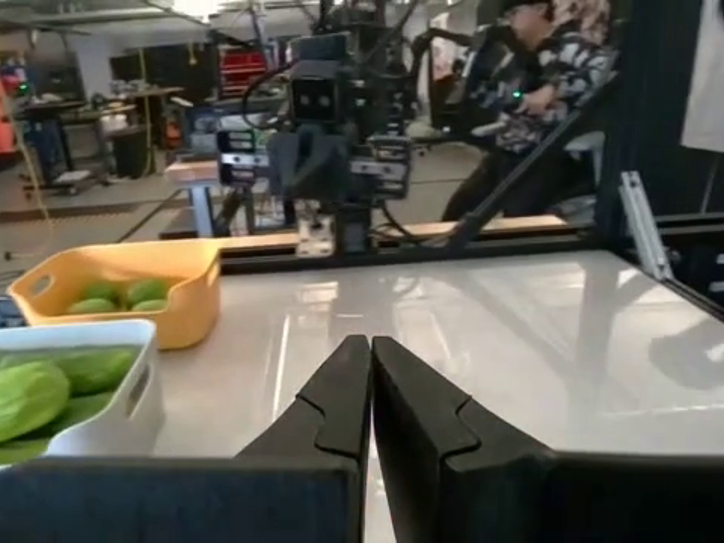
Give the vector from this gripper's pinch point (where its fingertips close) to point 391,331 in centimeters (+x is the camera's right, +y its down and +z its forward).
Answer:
(2.8, 4.4, 41.5)

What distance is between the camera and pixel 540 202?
0.711m

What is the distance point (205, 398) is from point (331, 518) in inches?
16.61

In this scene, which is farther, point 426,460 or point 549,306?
point 549,306

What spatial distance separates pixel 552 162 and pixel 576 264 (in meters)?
0.142

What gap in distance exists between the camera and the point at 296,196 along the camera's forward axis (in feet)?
1.285

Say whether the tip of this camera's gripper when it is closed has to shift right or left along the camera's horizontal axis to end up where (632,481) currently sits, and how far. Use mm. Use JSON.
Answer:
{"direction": "right", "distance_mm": 17}

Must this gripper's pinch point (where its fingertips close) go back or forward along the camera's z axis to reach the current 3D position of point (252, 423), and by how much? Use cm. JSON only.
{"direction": "forward", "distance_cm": 28.2}

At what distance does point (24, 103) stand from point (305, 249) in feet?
15.669

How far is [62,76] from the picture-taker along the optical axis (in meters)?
4.240

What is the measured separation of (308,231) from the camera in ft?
2.593

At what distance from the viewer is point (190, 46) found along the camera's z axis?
4450 mm

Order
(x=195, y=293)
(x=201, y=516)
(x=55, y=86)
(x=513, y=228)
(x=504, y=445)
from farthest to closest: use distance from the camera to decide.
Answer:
1. (x=55, y=86)
2. (x=513, y=228)
3. (x=195, y=293)
4. (x=504, y=445)
5. (x=201, y=516)

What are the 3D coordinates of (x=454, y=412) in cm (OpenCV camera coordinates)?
(1.3, 2.0, 7.0)

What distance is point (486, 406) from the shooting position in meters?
0.406

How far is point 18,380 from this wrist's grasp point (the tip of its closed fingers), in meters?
0.313

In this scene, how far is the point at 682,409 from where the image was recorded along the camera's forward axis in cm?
39.5

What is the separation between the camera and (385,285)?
632 mm

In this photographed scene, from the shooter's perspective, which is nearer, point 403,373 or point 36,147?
point 403,373

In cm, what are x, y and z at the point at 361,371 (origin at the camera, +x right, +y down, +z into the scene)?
(0.0, 1.7, 8.4)

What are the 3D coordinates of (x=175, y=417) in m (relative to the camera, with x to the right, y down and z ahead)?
(-0.158, 0.124, 0.402)

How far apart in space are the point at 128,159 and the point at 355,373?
519.3 cm

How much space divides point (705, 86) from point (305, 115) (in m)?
2.994

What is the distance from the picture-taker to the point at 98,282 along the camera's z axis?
22.90 inches

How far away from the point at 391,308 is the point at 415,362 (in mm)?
485

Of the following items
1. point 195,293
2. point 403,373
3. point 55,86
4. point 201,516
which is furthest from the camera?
point 55,86
